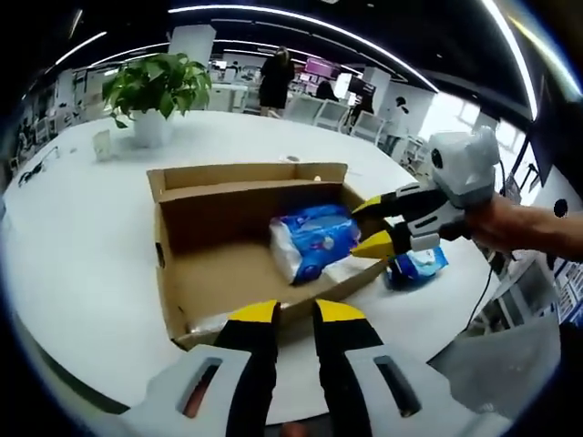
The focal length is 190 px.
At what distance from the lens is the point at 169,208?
0.642 feet

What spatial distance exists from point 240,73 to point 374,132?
14.763 ft

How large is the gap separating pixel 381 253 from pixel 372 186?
458 mm

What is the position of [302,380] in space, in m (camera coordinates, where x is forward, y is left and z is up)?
(0.154, -0.005, -0.178)

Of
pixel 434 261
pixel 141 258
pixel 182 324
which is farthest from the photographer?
pixel 434 261

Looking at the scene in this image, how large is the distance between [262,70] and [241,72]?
3503 mm

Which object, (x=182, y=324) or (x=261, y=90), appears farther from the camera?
(x=261, y=90)

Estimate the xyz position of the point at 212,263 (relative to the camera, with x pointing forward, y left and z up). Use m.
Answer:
(0.240, 0.117, -0.063)

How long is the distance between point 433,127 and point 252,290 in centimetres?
623.3

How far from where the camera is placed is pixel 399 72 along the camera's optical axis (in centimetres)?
418.7

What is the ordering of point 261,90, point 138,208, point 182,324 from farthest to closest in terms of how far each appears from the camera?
point 261,90 → point 138,208 → point 182,324

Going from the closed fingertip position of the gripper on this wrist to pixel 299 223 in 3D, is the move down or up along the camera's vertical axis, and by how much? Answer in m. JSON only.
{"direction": "up", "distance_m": 0.041}

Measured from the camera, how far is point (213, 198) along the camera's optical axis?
0.225 meters

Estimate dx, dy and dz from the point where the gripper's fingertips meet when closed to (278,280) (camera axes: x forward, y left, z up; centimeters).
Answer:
(12.4, 2.5, -3.5)

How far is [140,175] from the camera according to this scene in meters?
0.332

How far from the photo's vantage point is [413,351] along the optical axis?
0.635ft

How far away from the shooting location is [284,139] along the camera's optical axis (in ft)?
2.342

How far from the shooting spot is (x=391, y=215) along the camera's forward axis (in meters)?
0.234

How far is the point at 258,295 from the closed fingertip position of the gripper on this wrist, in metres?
0.121

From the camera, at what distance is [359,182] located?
1.904 feet

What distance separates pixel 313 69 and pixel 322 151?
301.3 centimetres

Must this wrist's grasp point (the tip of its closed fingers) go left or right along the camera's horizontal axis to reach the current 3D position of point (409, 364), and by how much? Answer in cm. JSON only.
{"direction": "right", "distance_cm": 4.3}

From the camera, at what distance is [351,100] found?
343.2 centimetres

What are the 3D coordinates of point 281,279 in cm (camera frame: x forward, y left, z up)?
(25.2, 2.4, -8.4)

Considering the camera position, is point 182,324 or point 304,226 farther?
point 304,226

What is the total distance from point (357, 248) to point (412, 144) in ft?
16.101

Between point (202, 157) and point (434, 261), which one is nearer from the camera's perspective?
point (434, 261)
